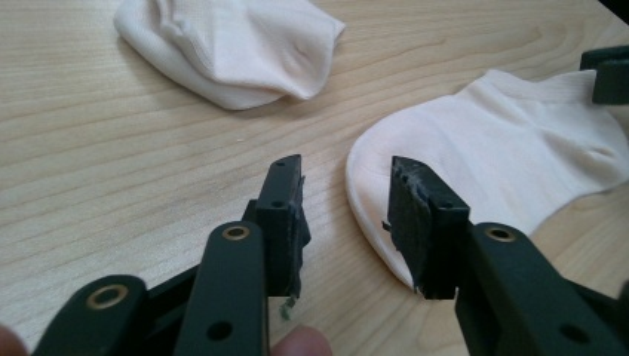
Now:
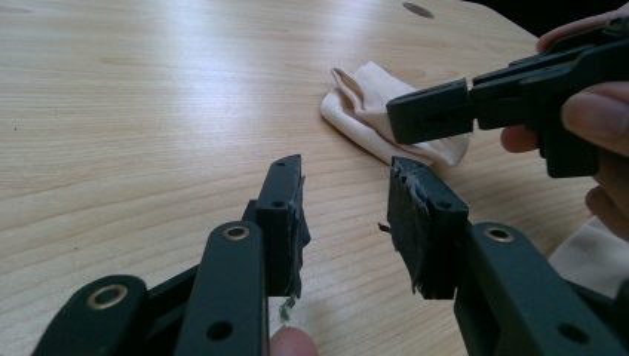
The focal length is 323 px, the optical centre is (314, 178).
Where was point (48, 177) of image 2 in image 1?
out of view
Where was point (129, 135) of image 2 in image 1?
out of view
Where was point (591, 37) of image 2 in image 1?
moved
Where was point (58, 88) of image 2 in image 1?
out of view
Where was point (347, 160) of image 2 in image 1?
[147, 98]
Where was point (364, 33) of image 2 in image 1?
out of view
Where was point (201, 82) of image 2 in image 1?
out of view
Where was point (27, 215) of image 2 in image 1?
out of view
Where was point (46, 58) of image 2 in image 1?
out of view
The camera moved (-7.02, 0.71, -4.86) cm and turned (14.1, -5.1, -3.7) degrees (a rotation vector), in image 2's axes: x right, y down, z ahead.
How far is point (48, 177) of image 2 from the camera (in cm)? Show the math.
Match in image 1: out of view, so can't triangulate
Depth ≈ 12.3 cm
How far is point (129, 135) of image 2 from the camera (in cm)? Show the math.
Match in image 1: out of view, so can't triangulate
Depth ≈ 14.9 cm
